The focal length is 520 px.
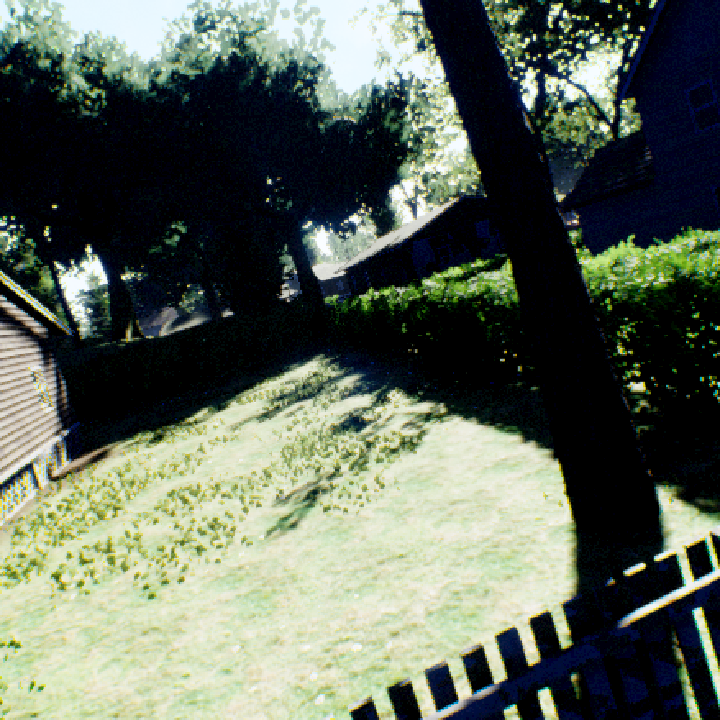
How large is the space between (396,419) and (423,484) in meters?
3.74

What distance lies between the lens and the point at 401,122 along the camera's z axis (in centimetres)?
3587

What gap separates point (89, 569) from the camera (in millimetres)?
8402

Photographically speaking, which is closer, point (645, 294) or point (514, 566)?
point (514, 566)

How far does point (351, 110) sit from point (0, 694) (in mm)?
39268

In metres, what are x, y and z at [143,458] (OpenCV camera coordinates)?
(-6.38, 2.82, 15.38)

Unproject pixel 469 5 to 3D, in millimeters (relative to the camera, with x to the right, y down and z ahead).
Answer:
(1066, -3469, 4870)

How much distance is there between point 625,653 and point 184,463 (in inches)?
473

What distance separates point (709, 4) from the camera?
53.9 ft

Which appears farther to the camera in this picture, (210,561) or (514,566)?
(210,561)

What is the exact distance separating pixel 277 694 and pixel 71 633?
357 centimetres

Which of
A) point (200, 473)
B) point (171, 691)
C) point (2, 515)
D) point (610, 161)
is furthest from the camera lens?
point (610, 161)

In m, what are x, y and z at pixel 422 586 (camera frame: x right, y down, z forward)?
(0.61, 2.26, 5.64)

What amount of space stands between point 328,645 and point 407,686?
2.80 metres

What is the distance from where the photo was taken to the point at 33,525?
11.9m

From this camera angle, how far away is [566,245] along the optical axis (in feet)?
17.4

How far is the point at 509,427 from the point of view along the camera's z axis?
9240mm

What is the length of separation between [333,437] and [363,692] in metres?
7.35

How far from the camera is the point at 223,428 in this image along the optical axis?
16.1m

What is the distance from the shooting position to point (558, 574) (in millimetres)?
5219

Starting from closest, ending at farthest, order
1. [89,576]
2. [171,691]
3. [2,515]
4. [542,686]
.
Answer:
1. [542,686]
2. [171,691]
3. [89,576]
4. [2,515]

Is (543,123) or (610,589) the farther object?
(543,123)

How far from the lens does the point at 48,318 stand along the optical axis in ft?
61.0
